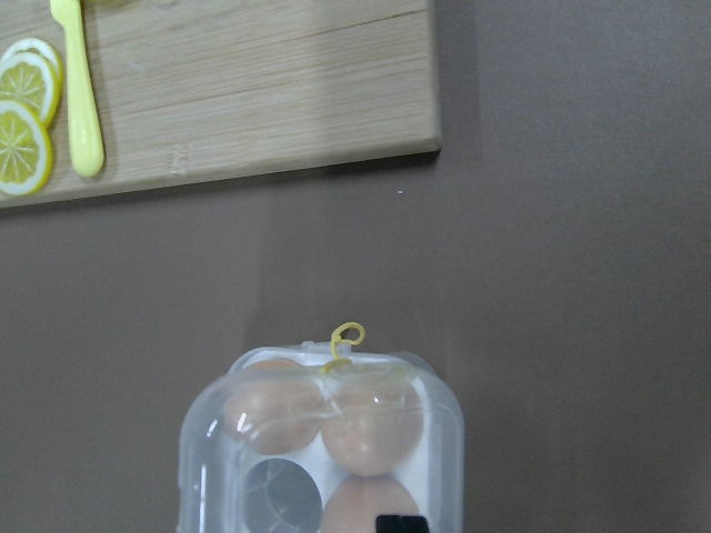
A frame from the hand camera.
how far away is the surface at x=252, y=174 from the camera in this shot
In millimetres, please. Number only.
285
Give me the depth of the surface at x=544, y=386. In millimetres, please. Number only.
235
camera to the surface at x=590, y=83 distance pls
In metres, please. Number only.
0.234
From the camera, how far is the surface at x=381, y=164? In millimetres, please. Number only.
265
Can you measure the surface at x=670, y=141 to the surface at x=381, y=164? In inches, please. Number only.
5.1
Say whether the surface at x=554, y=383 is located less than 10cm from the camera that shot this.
No
